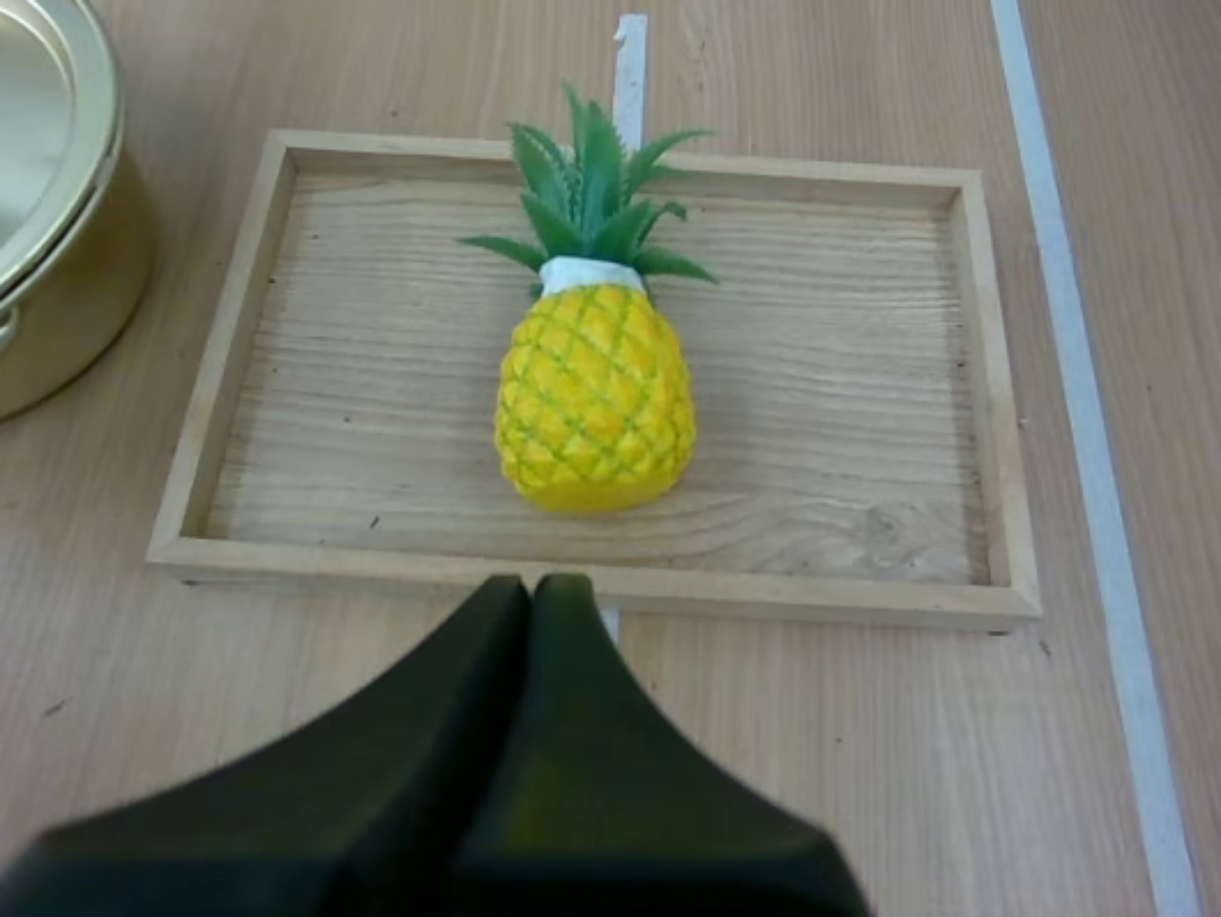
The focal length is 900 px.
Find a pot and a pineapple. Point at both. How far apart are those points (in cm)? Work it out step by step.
Pot: at (19, 203), depth ~ 25.7 cm
Pineapple: at (593, 422), depth ~ 23.7 cm
Difference in the image plane ~ 17.8 cm
Depth difference = 25.7 - 23.7 = 2.0 cm
Total distance = sqrt(difference in the image plane**2 + depth difference**2) = sqrt(17.8**2 + 2.0**2) = 17.9 cm
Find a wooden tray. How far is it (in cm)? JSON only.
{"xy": [853, 489], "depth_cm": 29.0}
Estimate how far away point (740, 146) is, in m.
0.357
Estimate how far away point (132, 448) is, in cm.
30.0
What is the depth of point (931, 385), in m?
0.306
